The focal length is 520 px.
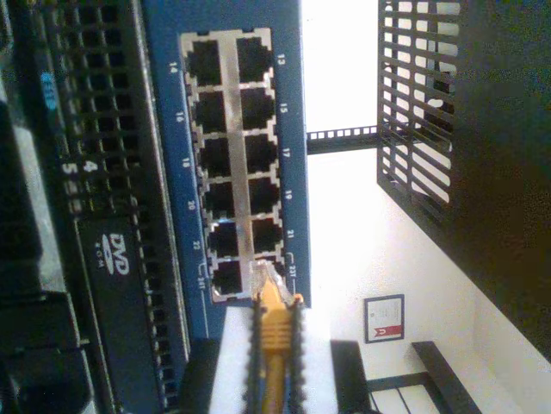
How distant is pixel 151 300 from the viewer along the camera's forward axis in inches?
6.40

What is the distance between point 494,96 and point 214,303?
24.8cm

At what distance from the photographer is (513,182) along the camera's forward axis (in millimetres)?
327

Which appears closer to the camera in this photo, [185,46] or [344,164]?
[185,46]

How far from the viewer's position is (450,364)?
433.8 centimetres

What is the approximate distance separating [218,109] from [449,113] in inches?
11.74

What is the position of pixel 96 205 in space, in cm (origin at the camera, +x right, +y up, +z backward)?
(-5.2, 0.0, -14.8)

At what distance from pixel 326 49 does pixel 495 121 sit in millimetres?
2071

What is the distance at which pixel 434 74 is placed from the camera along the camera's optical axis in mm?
425

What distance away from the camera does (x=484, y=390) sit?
13.327 ft

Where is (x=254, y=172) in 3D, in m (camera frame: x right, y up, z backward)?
(-0.009, 0.010, -0.164)

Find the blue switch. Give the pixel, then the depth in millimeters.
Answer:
(293, 103), 157 millimeters

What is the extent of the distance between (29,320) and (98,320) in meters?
0.019

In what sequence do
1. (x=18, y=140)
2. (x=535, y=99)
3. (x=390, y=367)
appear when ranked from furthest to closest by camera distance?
(x=390, y=367) → (x=535, y=99) → (x=18, y=140)

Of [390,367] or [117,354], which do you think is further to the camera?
[390,367]

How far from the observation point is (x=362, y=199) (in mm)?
3832

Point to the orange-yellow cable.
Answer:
(274, 326)

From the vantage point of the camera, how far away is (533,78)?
296 mm

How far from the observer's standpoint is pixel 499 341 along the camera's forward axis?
3978mm
